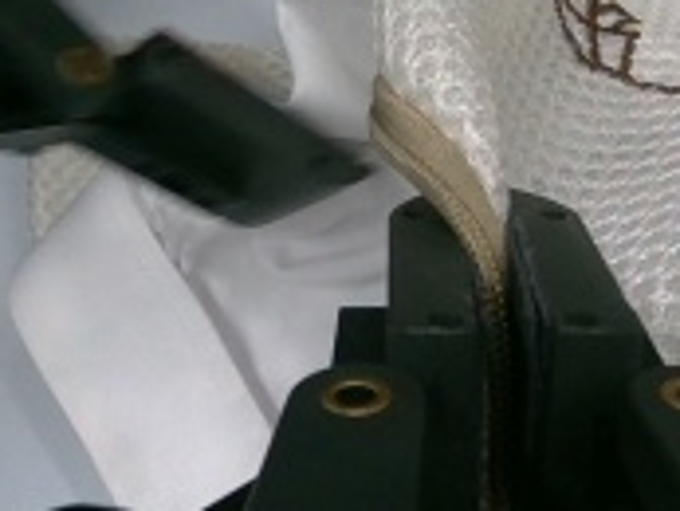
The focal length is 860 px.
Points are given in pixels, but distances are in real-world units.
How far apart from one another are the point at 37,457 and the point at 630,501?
0.18 m

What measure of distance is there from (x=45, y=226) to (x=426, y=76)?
0.15 m

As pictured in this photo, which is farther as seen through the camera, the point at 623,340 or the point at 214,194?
the point at 214,194

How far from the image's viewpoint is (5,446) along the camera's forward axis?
22.0 cm

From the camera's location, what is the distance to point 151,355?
0.21 metres

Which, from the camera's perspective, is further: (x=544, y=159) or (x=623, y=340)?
(x=544, y=159)

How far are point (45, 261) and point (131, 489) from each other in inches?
2.45

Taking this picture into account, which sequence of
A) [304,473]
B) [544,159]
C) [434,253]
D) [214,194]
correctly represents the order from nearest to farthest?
[304,473] → [434,253] → [214,194] → [544,159]

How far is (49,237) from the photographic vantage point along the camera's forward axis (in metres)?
0.23

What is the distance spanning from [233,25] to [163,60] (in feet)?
0.50

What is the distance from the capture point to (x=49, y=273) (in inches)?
8.70

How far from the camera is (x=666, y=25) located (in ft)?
0.57

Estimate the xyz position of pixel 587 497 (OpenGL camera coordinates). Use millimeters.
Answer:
(23, -22, -77)

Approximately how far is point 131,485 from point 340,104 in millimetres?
113

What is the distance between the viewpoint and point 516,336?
0.09 m

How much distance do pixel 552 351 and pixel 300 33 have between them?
0.272 feet

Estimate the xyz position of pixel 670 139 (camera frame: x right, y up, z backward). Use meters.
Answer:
(0.063, 0.022, -0.158)

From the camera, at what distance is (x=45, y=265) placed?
222 millimetres

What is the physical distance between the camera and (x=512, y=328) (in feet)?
0.30

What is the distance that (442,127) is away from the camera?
0.10 metres

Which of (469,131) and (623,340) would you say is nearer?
(623,340)

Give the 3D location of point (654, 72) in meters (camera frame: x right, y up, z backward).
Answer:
(0.064, 0.037, -0.169)

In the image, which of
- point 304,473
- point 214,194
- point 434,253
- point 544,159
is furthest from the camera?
point 544,159
